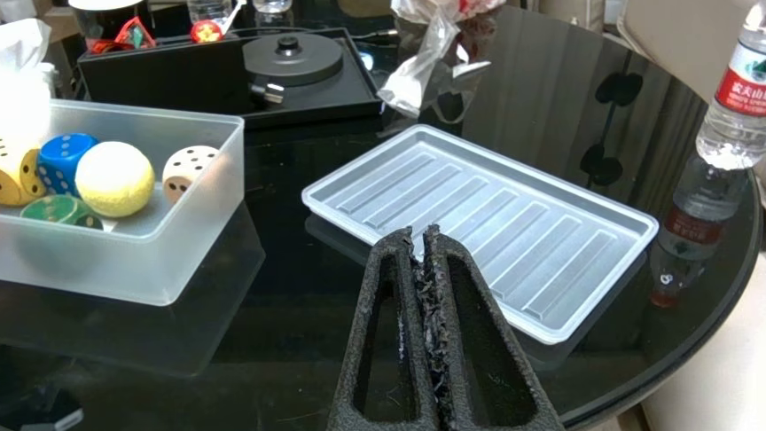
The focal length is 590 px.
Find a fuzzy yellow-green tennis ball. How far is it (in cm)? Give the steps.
Pixel: (114, 177)
Edge pixels: (87, 151), (143, 207)
Size in pixels = √((143 − 87)² + (207 − 151)²) = 79 px
True size ≈ 6.4 cm
Depth = focal length × true size ÷ size in pixels = 590 × 6.4 ÷ 79 = 47.8 cm
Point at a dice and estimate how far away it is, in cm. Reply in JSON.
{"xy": [63, 151], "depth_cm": 50.4}
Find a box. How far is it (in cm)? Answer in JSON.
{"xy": [130, 262], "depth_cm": 39.7}
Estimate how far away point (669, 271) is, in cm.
47.5
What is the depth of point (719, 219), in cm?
52.4
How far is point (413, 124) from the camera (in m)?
0.637
